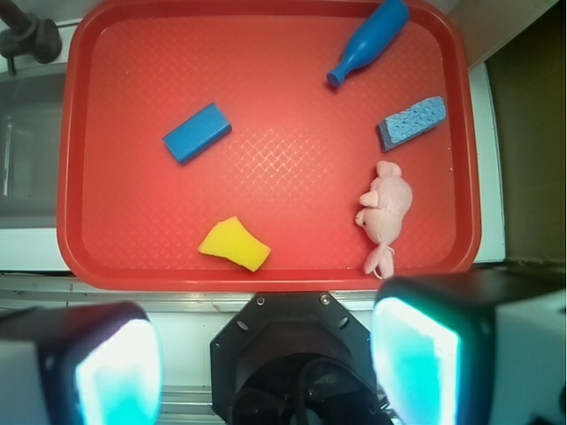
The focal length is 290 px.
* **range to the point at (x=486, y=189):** 30.1 cm
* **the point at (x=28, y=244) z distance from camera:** 28.4 cm
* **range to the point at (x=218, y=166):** 28.9 cm
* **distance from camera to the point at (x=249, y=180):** 29.0 cm
